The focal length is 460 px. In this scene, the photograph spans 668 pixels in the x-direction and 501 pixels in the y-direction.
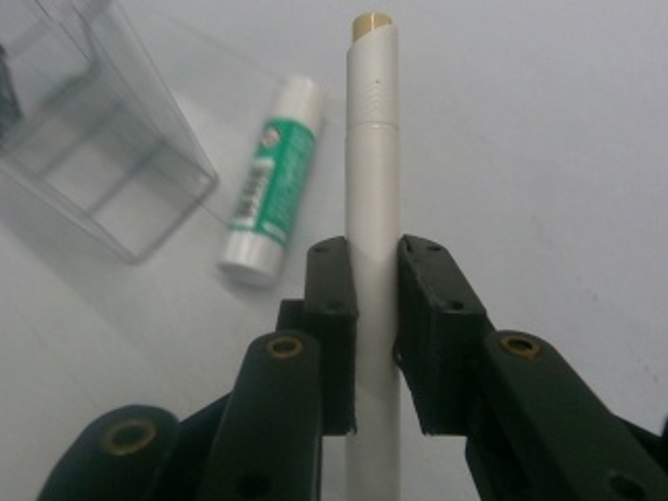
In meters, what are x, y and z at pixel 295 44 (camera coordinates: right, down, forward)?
(-0.022, -0.117, 0.257)

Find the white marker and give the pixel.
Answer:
(372, 165)

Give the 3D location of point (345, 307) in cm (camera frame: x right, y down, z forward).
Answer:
(0.2, 1.0, 7.8)

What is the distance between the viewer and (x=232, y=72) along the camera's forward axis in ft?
0.830

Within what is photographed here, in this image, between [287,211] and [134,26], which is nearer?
[287,211]

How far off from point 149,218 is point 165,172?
26 millimetres

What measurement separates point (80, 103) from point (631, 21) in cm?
26.8

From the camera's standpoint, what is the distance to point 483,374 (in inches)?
2.76

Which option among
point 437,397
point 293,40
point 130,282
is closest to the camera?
point 437,397

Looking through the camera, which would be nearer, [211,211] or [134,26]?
[211,211]

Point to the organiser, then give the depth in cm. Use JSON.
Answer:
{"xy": [59, 136], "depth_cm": 14.7}

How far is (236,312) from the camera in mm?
195

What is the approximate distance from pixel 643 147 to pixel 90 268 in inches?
10.35

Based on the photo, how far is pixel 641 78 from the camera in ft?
0.733

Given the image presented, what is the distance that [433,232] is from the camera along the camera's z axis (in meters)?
0.201

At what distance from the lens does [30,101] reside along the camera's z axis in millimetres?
136

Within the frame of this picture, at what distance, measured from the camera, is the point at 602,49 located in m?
0.234

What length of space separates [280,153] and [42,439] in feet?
0.500

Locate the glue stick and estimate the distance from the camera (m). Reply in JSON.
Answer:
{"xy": [270, 182], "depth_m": 0.190}

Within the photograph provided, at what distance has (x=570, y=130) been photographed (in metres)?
0.215
